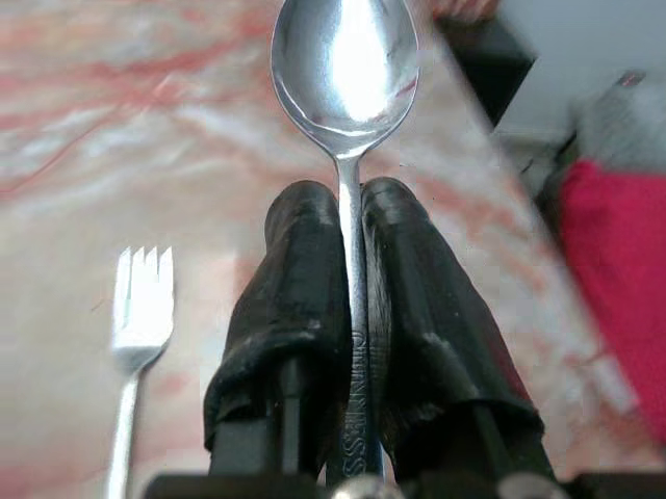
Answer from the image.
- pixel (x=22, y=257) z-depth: 197 millimeters
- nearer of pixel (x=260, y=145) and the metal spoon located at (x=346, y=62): the metal spoon located at (x=346, y=62)
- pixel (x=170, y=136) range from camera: 272 millimeters
